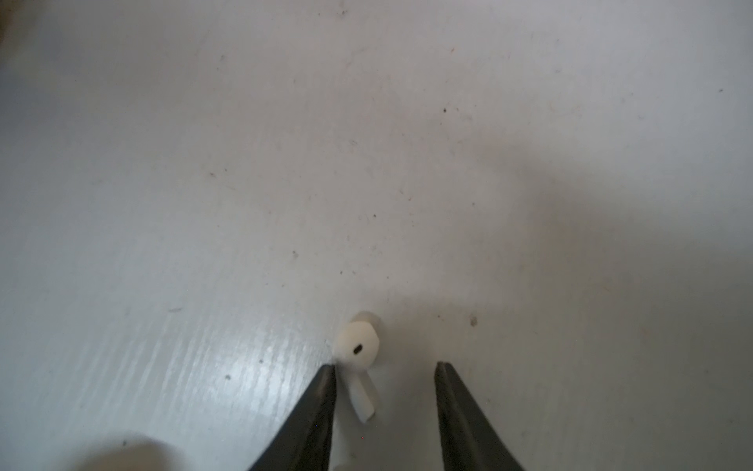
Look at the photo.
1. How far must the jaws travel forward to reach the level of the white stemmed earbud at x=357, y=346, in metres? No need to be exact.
Moving straight along its axis, the tool tip reaches the level of the white stemmed earbud at x=357, y=346 after 0.01 metres.
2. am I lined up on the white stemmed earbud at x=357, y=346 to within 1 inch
yes
